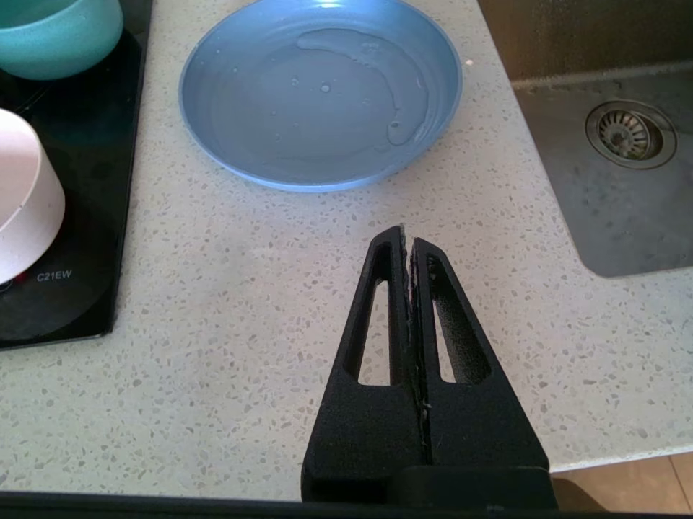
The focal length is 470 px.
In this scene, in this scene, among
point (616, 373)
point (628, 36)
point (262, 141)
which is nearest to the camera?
point (616, 373)

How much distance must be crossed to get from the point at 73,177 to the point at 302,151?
0.557 ft

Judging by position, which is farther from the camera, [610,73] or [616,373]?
[610,73]

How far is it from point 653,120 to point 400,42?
447 mm

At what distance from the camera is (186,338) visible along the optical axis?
28.7 cm

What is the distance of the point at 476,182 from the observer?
328 mm

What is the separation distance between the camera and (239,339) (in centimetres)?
28.5

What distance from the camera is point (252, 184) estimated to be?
1.113 feet

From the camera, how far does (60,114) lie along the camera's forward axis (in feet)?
1.25

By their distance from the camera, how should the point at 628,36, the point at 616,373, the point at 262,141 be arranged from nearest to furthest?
the point at 616,373, the point at 262,141, the point at 628,36

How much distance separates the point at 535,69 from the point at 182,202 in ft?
1.76

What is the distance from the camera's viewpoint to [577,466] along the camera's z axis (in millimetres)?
241

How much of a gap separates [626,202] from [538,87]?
0.21 meters

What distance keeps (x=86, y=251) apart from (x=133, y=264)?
3.5 cm

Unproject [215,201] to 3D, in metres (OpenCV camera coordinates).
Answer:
(-0.092, -0.041, 0.335)

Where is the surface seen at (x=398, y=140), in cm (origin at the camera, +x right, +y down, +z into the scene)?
(3.8, -8.7, 34.1)

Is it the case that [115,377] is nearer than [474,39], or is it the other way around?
[115,377]

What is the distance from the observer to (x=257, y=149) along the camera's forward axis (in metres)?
0.34

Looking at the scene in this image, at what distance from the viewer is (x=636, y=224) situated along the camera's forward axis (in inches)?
21.85

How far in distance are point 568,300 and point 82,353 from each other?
29.8cm

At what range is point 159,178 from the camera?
348 mm

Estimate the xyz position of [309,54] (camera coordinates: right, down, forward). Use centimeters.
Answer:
(-3.0, -17.1, 39.3)

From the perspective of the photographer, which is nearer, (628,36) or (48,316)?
(48,316)
